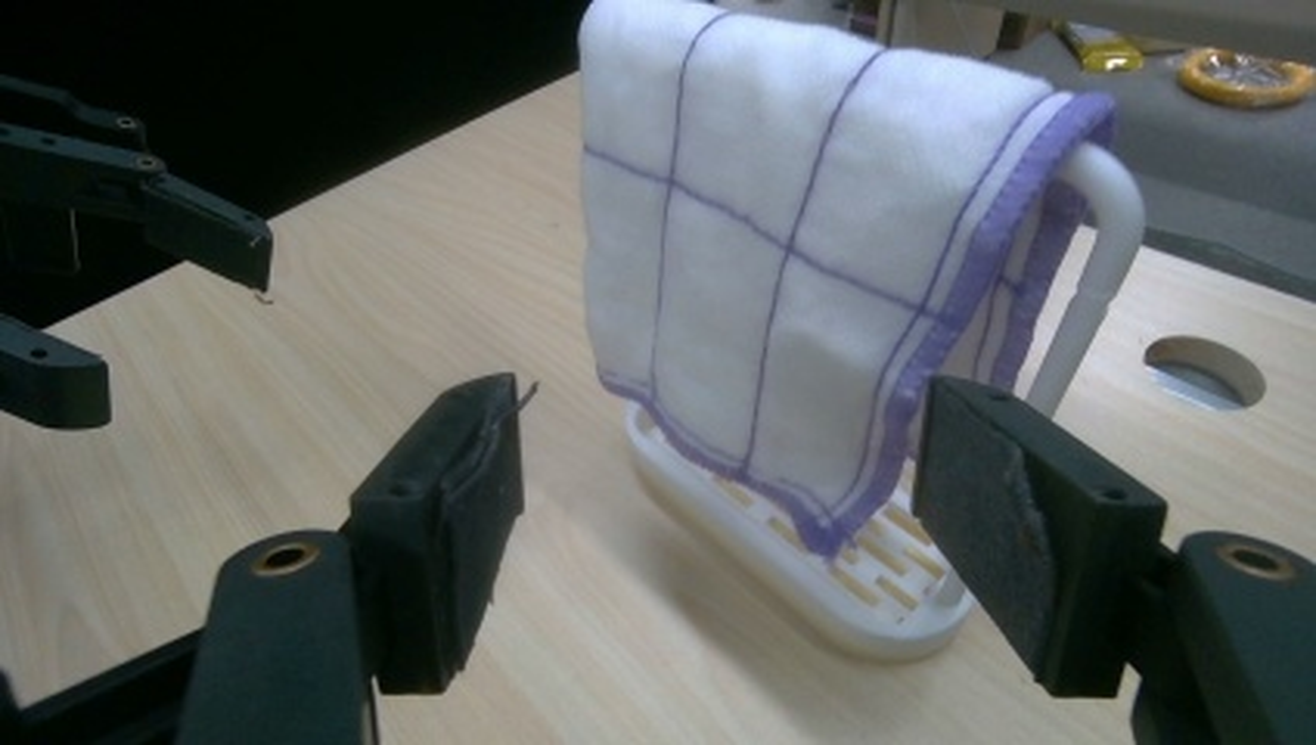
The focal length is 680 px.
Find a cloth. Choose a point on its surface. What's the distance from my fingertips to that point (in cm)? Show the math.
Where the fingertips would meet: pixel (710, 411), depth ≈ 11.2 cm
Cloth: pixel (777, 265), depth ≈ 16.9 cm
Forward = object depth - fingertip depth = 16.9 - 11.2 = 5.7 cm
Right of the fingertips ≈ 2.1 cm
Down from the fingertips ≈ -3.3 cm
Total distance = √(forward² + right² + down²) = √(5.7² + 2.1² + (-3.3)²) = 6.9 cm
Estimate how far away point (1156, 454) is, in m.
0.297
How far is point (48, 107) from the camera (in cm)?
21.0
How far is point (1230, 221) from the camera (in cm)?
132.7
